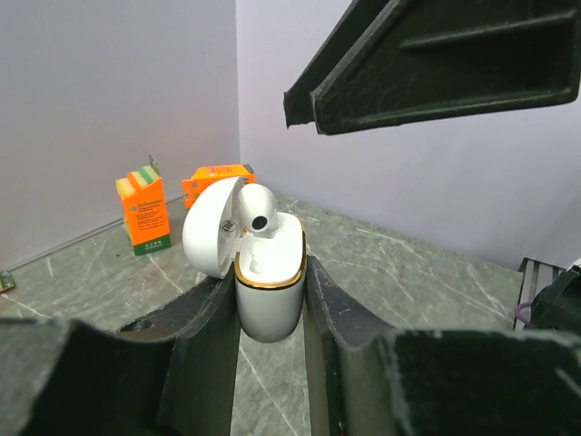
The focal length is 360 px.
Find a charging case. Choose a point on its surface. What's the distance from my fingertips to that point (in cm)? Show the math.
Where the fingertips would meet: pixel (275, 262), depth ≈ 14.9 cm
Charging case: pixel (270, 261), depth ≈ 11.4 cm
Forward = object depth - fingertip depth = 11.4 - 14.9 = -3.5 cm
Right of the fingertips ≈ 0.0 cm
Down from the fingertips ≈ -0.5 cm
Distance = √(forward² + right² + down²) = √((-3.5)² + 0.0² + (-0.5)²) = 3.5 cm
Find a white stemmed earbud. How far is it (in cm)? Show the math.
Position in the image: (257, 200)
Edge pixels: (241, 212), (274, 206)
Span in pixels = √((274 - 241)² + (212 - 206)²) = 34 px
True span ≈ 1.2 cm
Distance from the camera = focal length × true span / span in pixels = 360 × 1.2 / 34 = 12.7 cm
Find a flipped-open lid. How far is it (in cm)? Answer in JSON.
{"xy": [212, 227], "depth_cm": 10.4}
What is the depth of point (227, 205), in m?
0.114
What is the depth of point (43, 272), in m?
0.590
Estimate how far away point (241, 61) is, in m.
0.860
